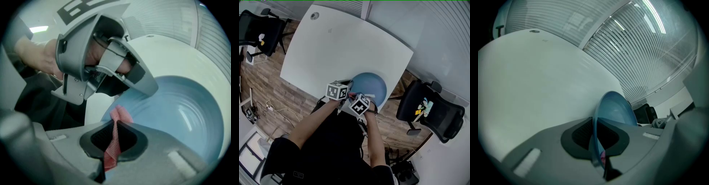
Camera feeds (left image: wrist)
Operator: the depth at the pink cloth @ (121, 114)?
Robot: Roughly 10cm.
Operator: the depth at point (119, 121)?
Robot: Roughly 8cm.
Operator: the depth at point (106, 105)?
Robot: Roughly 15cm.
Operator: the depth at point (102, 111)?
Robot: Roughly 15cm.
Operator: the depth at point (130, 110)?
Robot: Roughly 11cm.
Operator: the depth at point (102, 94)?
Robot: Roughly 18cm.
